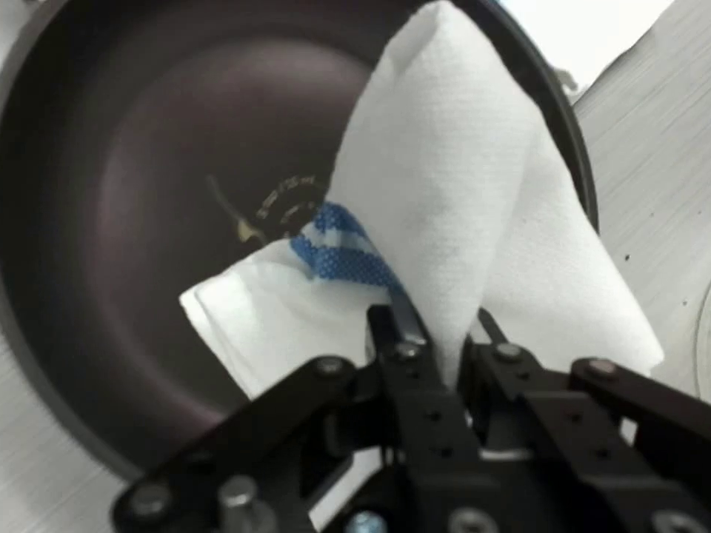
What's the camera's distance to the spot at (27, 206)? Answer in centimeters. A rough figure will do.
24 centimeters
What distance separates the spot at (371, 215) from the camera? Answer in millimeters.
165 millimeters
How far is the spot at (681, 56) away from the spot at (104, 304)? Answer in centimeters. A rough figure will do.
41 centimeters
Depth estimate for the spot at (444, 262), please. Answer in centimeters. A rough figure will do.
14 centimeters
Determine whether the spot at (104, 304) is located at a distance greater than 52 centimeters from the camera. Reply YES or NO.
NO
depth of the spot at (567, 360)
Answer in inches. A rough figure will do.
7 inches
